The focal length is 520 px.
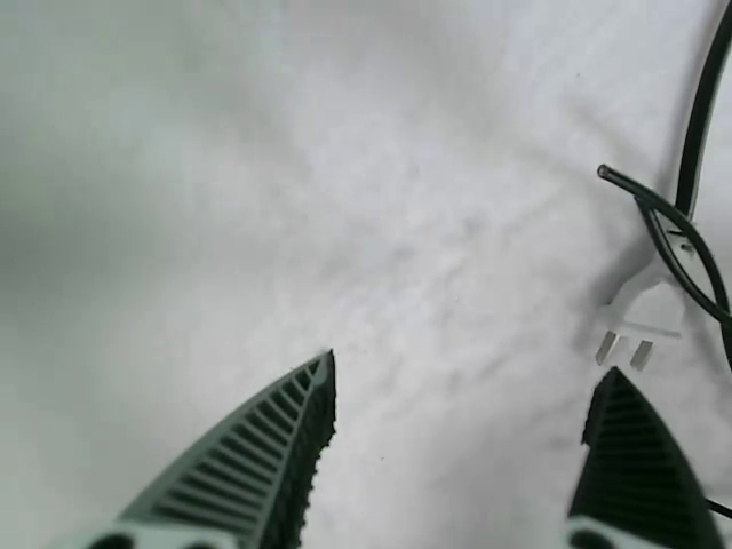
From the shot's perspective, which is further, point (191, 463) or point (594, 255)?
point (594, 255)

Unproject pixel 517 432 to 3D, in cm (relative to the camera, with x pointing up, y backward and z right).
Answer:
(-6.1, -19.5, 6.1)

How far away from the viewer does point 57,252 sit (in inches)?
6.33

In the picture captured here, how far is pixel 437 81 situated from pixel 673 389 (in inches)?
5.37

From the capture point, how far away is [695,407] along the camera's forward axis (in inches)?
7.35

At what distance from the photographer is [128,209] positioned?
154 millimetres

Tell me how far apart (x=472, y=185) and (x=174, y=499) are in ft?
0.355

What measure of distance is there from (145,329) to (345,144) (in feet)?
0.304

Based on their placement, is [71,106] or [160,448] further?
[160,448]

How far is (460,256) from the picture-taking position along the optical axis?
15.9cm

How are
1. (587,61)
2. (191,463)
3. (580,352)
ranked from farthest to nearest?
(580,352), (587,61), (191,463)

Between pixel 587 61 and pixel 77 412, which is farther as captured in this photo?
pixel 77 412

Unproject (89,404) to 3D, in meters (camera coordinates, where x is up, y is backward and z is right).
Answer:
(-0.049, -0.191, -0.098)

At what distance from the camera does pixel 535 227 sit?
6.03 inches

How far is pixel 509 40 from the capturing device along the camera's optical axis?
0.130 m

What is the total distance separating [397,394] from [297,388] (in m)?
0.083

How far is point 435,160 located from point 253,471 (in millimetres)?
94

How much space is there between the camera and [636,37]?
0.128 metres

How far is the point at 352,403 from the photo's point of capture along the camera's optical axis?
18.8cm

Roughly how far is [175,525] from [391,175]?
4.00 inches

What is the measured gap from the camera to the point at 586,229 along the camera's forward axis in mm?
153

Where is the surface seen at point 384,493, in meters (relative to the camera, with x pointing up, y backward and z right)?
(-0.092, -0.214, 0.012)

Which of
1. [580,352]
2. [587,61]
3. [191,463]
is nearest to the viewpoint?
[191,463]
